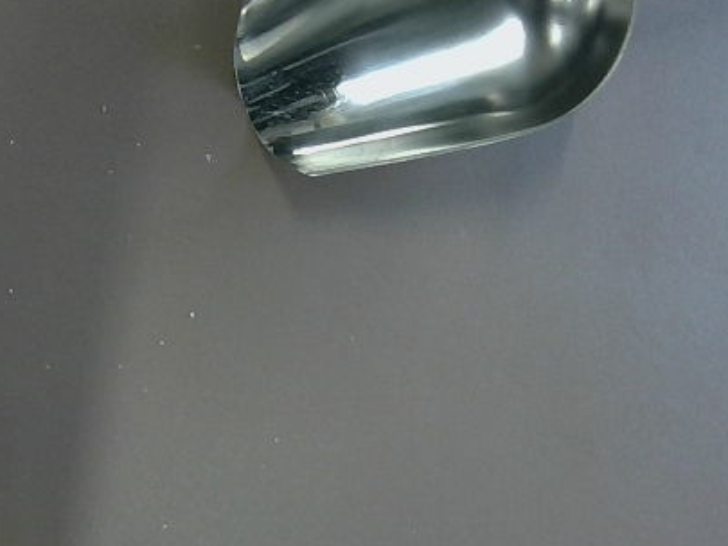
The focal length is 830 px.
The metal scoop at (434,15) — depth?
a. 31.2 centimetres b. 54.4 centimetres
=> a
Find the distance between the point at (674,518) and the camera.
a. 61.9 centimetres b. 36.5 centimetres
=> b
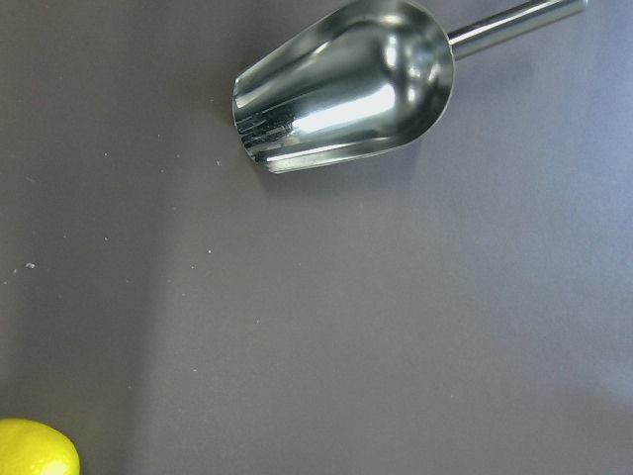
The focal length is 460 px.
The point at (66,185) — depth?
a. 54.0 centimetres b. 31.1 centimetres c. 93.8 centimetres
=> b
Find the distance between the metal scoop at (346,88) and the camera.
a. 18.2 centimetres b. 30.8 centimetres c. 52.1 centimetres d. 88.1 centimetres
=> b
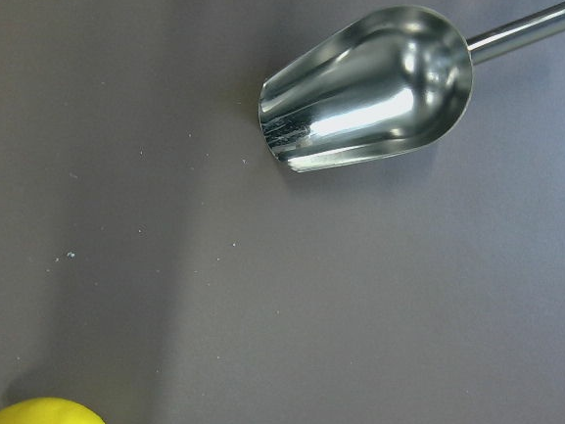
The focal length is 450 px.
The point at (302,360) — depth?
a. 286.2 centimetres b. 142.3 centimetres c. 70.8 centimetres d. 35.2 centimetres
=> d
Find the distance between the metal scoop at (366,86) and the camera.
a. 31.8 centimetres b. 11.6 centimetres c. 19.2 centimetres
=> a
